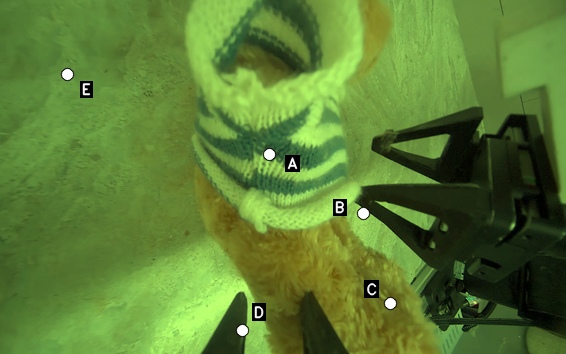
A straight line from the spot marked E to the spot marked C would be 241 millimetres long.
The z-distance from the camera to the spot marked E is 137 millimetres.
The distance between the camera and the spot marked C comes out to 98 millimetres.
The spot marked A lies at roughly 68 millimetres from the camera.
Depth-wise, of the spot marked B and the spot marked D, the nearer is the spot marked D.
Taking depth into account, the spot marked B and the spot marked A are 225 millimetres apart.
